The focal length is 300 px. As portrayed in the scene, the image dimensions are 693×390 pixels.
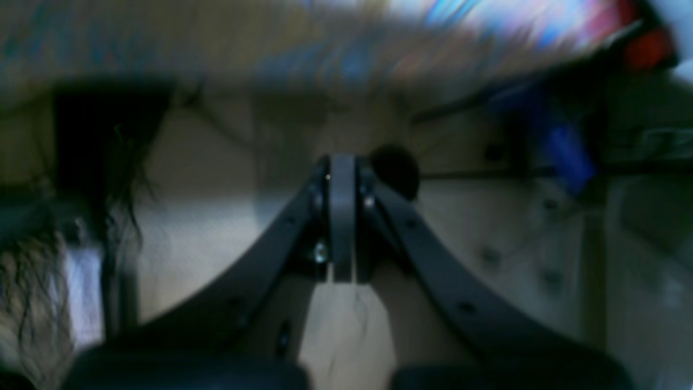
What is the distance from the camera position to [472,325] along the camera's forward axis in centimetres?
5.3
